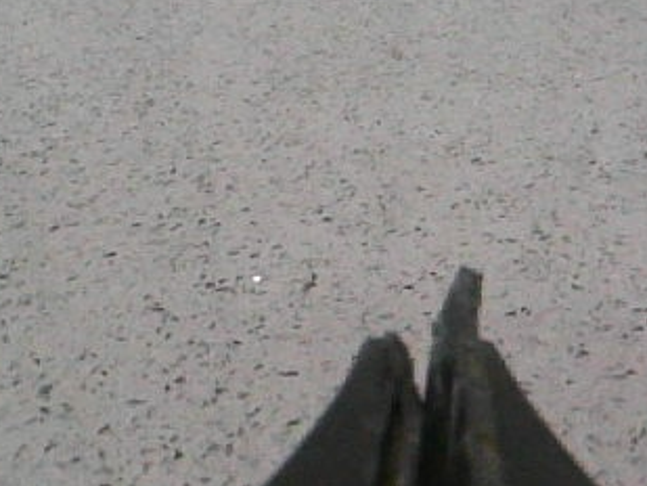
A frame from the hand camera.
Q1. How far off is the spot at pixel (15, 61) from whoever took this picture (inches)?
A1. About 14.8 inches.

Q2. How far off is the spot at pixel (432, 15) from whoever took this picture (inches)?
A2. About 15.6 inches.

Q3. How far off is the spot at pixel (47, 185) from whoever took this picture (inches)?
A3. About 11.7 inches.

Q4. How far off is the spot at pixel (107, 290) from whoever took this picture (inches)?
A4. About 9.9 inches.

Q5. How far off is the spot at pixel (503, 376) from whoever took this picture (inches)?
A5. About 4.0 inches.

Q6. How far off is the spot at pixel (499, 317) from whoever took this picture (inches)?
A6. About 9.1 inches.

